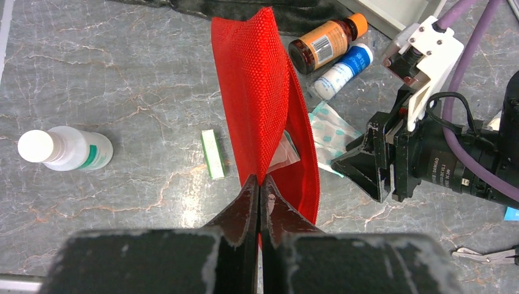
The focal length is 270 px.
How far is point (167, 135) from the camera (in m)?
0.336
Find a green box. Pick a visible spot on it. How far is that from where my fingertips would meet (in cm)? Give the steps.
Where the fingertips would meet: at (260, 181), depth ≈ 14.9 cm
Green box: at (212, 154), depth ≈ 30.8 cm
Forward = object depth − fingertip depth = 30.8 − 14.9 = 15.9 cm
Right of the fingertips ≈ -5.7 cm
Down from the fingertips ≈ -1.1 cm
Straight-line distance = √(forward² + right² + down²) = √(15.9² + (-5.7)² + (-1.1)²) = 16.9 cm
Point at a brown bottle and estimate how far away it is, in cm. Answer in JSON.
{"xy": [327, 43], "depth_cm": 31.5}
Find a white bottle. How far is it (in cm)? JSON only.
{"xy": [63, 149], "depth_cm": 24.5}
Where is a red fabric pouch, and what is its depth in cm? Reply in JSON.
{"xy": [256, 85], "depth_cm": 10.5}
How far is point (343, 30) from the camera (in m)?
0.317
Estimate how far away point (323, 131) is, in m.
0.354
